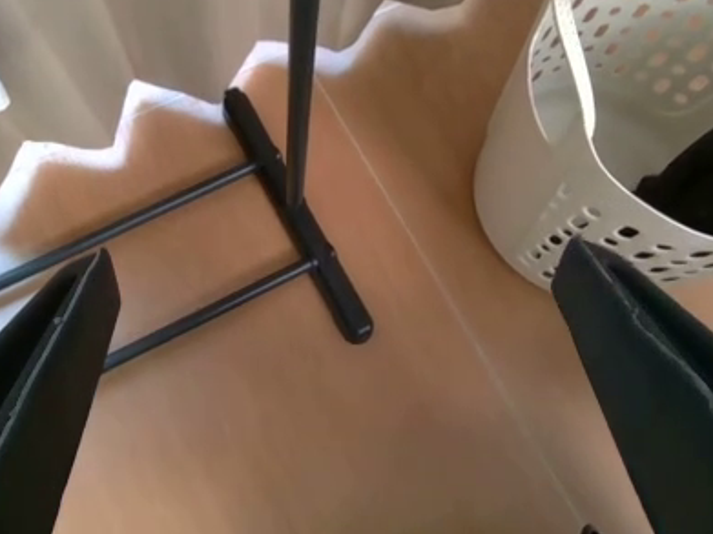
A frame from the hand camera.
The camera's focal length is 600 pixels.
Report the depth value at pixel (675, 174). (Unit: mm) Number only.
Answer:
759
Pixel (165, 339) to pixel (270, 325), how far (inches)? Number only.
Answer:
5.5
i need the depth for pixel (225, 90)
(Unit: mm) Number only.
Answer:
856
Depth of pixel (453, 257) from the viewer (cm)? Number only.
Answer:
84.7
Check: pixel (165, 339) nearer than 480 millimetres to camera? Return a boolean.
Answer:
false
